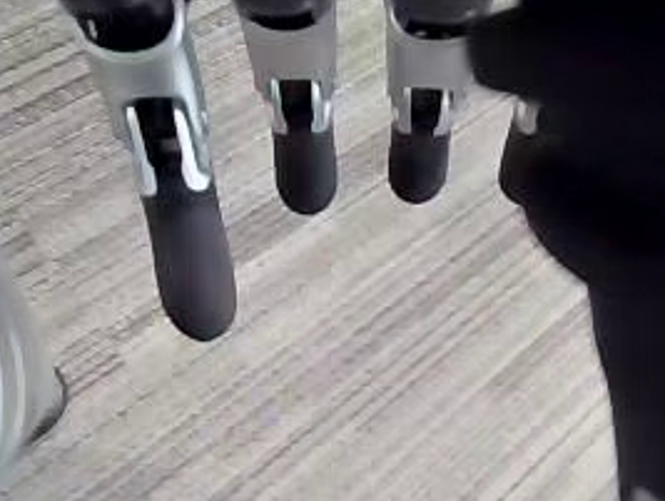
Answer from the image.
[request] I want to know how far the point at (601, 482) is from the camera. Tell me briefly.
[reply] That's 790 millimetres.
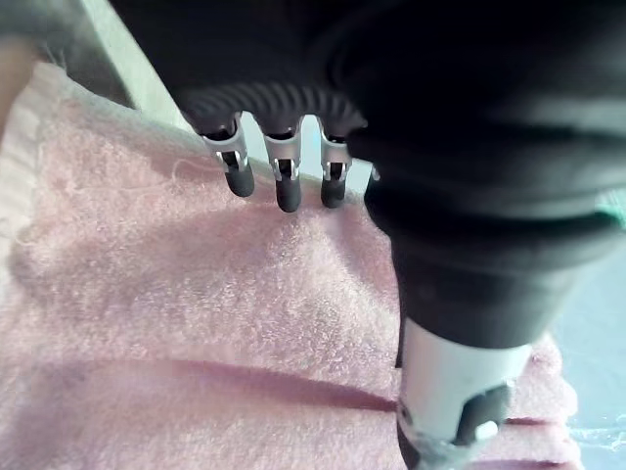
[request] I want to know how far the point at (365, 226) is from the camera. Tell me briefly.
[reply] That's 173 millimetres.
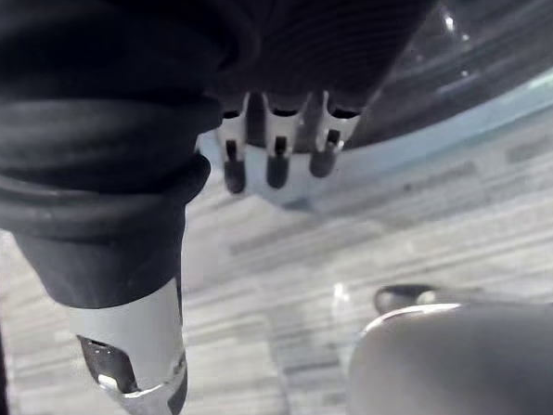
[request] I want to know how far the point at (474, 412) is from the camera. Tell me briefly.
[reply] That's 122 millimetres.
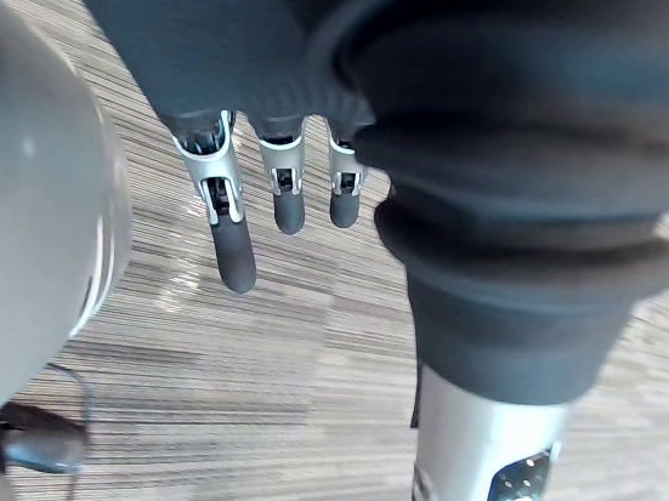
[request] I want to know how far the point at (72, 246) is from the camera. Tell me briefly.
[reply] That's 114 millimetres.
